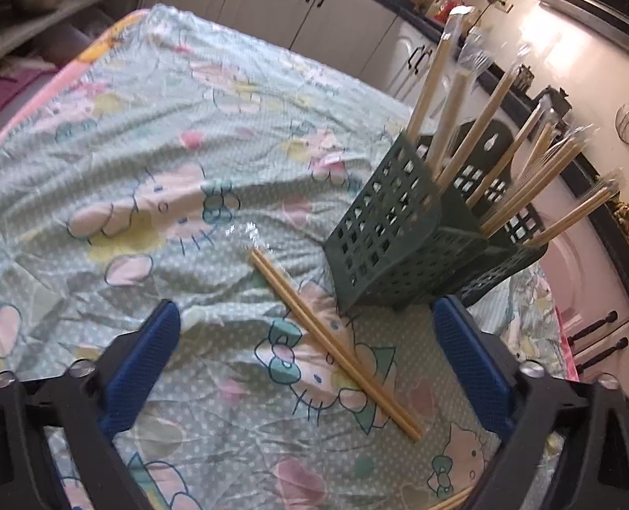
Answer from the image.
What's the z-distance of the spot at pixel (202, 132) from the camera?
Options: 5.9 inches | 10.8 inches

10.8 inches

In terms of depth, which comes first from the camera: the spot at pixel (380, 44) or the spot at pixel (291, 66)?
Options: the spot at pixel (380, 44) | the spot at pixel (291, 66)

the spot at pixel (291, 66)

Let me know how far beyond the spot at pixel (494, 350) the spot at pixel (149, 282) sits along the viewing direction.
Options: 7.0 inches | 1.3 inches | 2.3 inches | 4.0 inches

4.0 inches

